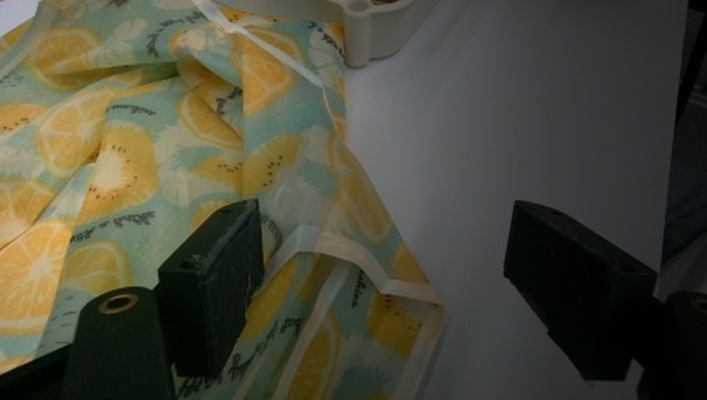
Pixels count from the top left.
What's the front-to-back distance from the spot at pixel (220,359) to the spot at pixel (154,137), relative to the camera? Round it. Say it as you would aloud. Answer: Three inches.
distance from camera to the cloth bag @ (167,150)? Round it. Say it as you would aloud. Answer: Five inches.
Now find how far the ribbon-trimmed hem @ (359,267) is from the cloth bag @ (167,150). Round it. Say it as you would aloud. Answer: Three inches.
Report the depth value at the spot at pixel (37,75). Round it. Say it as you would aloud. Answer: Eight inches.
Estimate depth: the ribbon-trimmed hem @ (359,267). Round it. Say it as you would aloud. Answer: Five inches.
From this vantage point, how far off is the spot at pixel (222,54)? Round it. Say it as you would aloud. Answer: Six inches.
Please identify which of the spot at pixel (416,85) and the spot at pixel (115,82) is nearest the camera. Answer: The spot at pixel (115,82).
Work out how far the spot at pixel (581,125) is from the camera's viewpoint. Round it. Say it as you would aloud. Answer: Eight inches.
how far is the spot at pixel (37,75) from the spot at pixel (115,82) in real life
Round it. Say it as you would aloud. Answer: Two inches.
